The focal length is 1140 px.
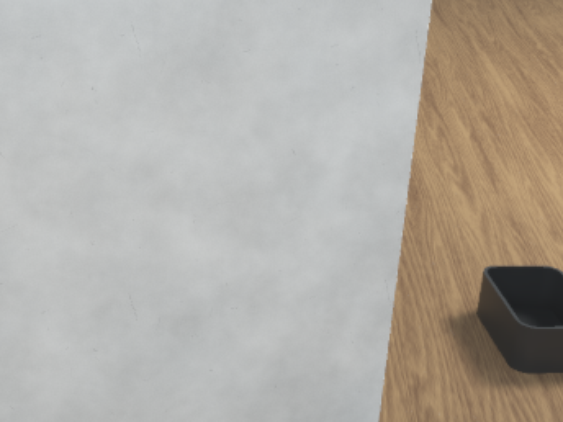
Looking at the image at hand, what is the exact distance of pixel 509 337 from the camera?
1.16 m

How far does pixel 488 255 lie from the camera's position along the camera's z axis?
4.648 feet

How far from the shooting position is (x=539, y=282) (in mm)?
1276

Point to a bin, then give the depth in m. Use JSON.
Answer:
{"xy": [539, 308], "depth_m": 1.284}

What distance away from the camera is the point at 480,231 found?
148.8cm
